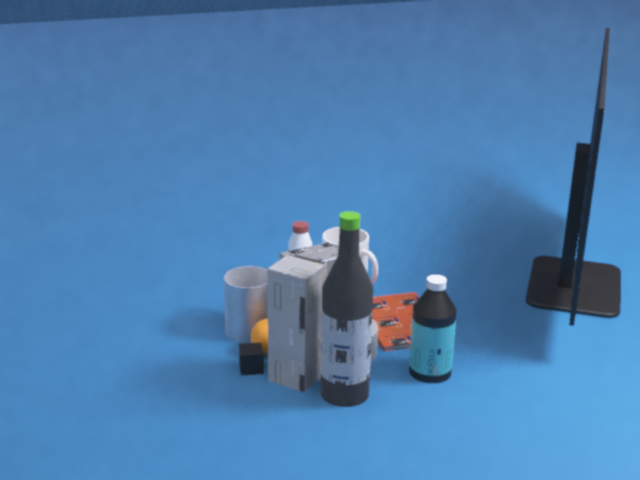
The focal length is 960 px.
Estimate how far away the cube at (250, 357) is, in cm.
154.8
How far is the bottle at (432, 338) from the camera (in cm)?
156.4
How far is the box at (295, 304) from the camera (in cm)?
153.5
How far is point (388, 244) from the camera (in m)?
2.01
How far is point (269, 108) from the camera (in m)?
2.90
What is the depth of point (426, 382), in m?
1.52
